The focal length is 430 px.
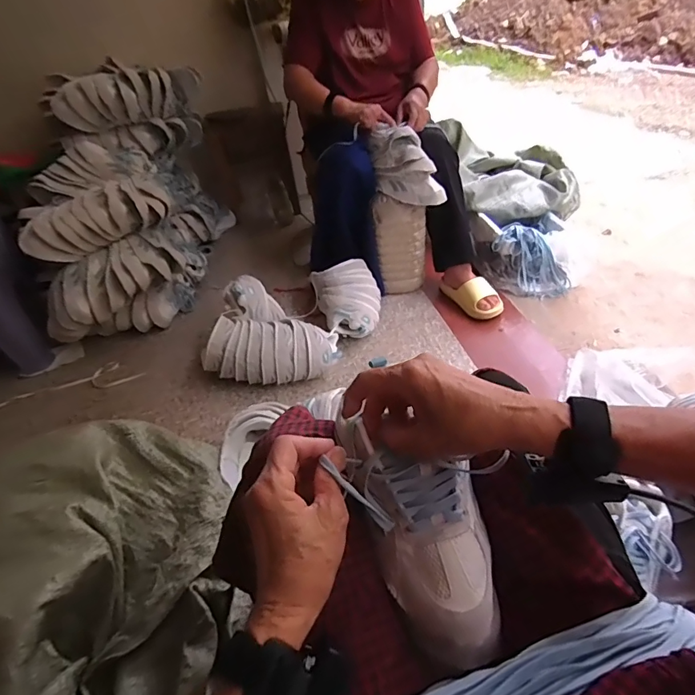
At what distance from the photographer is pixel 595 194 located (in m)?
1.999

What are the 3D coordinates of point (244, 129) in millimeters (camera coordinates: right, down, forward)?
(-398, -843, 1678)

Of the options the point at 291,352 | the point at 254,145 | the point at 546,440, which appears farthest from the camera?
the point at 254,145

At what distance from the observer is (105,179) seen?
1338mm

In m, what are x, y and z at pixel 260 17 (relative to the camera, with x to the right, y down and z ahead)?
(-0.303, -1.147, 1.513)

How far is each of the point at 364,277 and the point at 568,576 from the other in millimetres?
1009

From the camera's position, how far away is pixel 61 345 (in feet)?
4.499

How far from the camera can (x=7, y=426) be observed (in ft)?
3.773

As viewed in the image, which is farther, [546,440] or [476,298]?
[476,298]

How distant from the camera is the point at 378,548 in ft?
1.304

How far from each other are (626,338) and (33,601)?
1.360 meters

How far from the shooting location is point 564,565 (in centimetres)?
34.8

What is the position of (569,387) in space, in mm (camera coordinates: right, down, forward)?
(515, 92, 1007)

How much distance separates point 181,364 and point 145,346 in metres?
0.174

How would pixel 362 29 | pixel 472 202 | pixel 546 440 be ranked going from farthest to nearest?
1. pixel 472 202
2. pixel 362 29
3. pixel 546 440

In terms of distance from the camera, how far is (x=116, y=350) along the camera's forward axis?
1.349 meters

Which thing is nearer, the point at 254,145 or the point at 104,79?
the point at 104,79

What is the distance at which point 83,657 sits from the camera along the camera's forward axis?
0.587 meters

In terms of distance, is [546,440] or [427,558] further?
[427,558]

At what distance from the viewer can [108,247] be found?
1.308 m

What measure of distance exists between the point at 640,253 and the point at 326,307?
115.5 centimetres

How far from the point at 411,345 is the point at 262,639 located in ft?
3.189

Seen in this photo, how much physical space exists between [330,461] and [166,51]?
1862 mm
